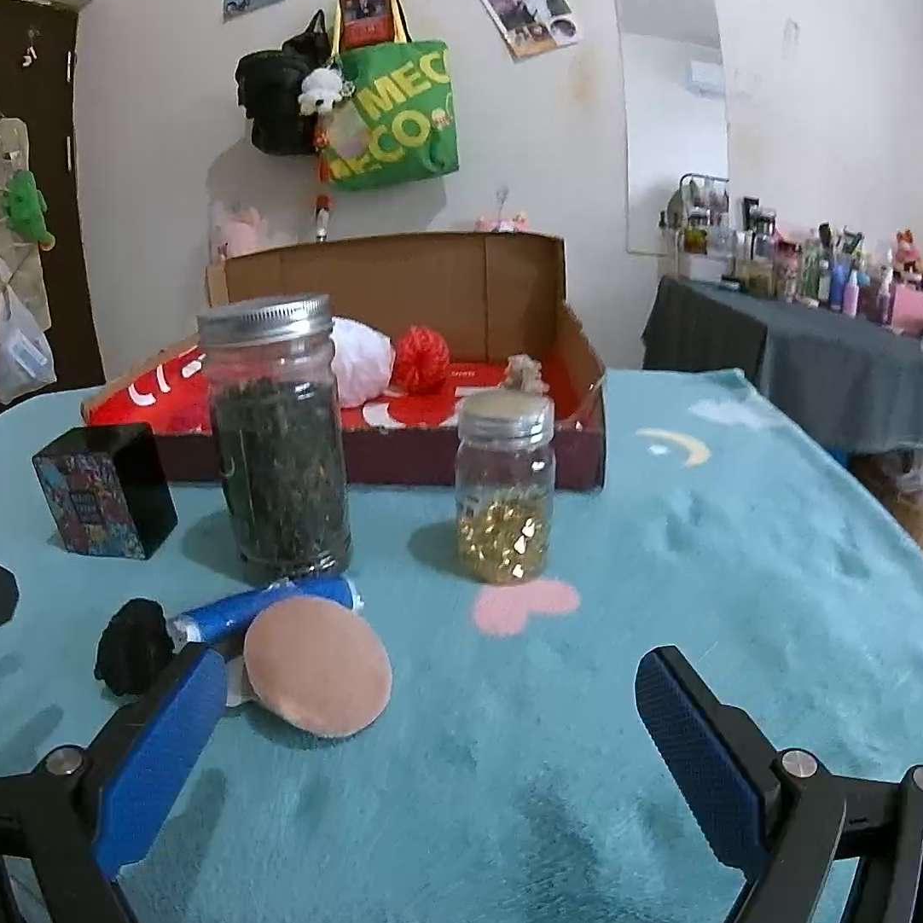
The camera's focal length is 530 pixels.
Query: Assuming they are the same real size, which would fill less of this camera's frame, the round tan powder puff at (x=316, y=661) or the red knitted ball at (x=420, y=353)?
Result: the red knitted ball
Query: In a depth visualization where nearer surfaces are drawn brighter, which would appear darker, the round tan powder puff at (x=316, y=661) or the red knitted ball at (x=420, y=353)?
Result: the red knitted ball
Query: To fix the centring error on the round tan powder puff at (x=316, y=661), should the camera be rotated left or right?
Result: left
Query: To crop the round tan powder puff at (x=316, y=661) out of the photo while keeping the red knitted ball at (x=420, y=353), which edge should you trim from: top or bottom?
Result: bottom
